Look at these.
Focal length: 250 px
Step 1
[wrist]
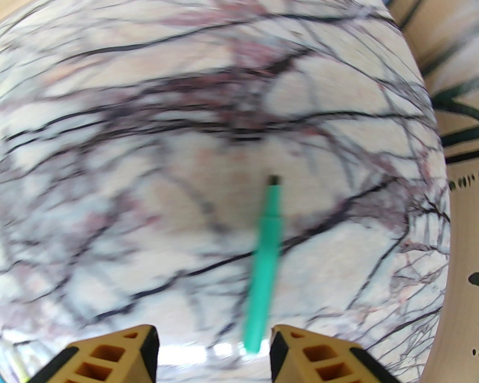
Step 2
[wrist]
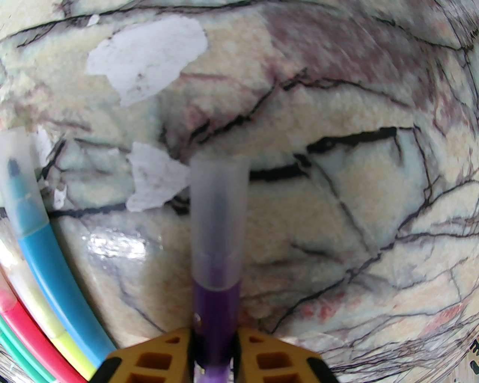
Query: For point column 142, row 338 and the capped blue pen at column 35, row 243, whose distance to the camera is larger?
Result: Point column 142, row 338.
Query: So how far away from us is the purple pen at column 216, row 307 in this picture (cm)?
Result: About 7.3 cm.
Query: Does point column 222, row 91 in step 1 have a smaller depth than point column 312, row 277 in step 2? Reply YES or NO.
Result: NO.
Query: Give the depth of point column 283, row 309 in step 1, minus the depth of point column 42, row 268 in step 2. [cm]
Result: 8.7 cm.
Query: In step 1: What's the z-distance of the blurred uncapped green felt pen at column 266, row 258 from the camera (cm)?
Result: About 14.4 cm.
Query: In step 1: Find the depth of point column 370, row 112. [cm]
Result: About 16.7 cm.
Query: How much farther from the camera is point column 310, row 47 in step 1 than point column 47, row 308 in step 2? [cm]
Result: 8.7 cm.
